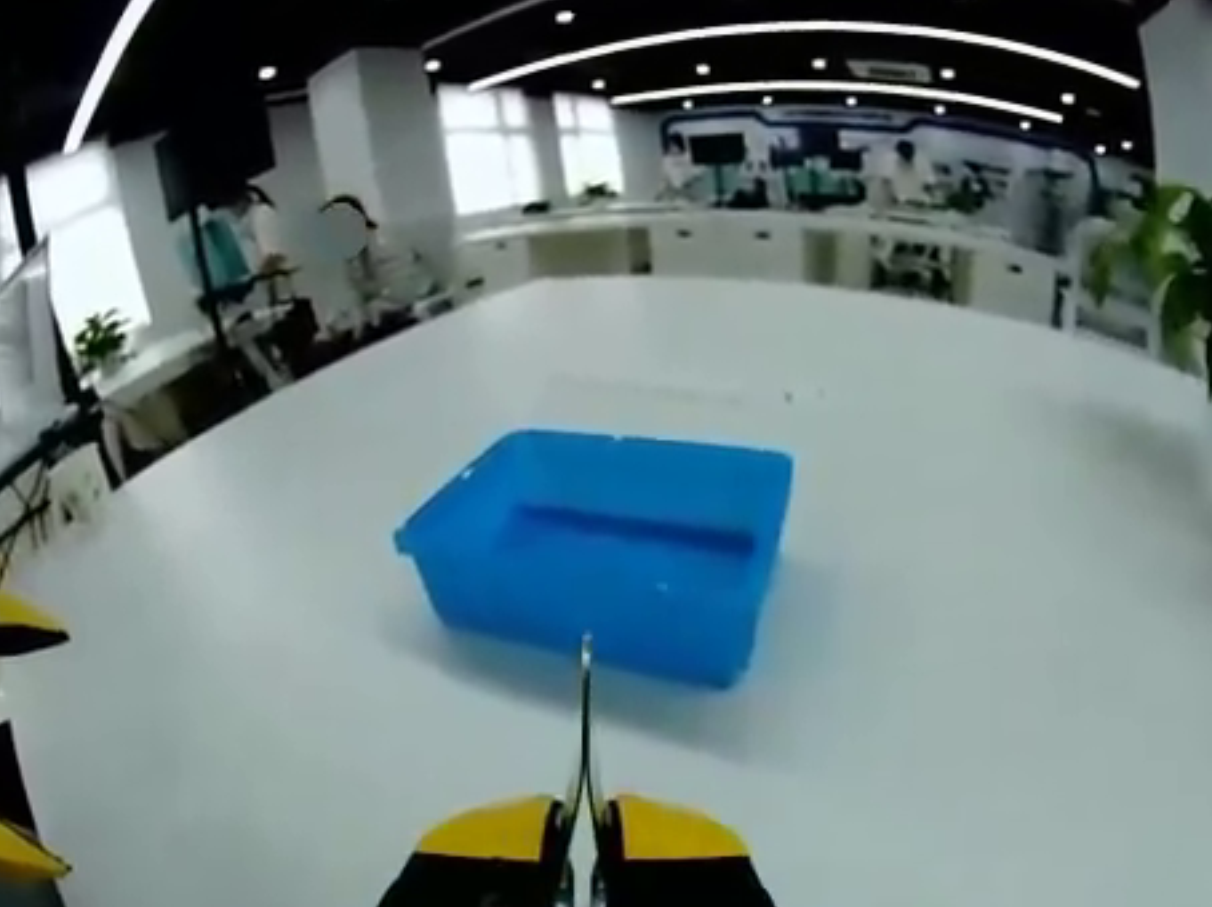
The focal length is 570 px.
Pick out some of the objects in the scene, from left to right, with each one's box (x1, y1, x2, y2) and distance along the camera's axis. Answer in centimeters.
1. black monitor: [158, 93, 275, 219]; 116.9 cm
2. blue plastic tray: [395, 429, 793, 686]; 30.0 cm
3. black monitor: [689, 133, 747, 165]; 453.4 cm

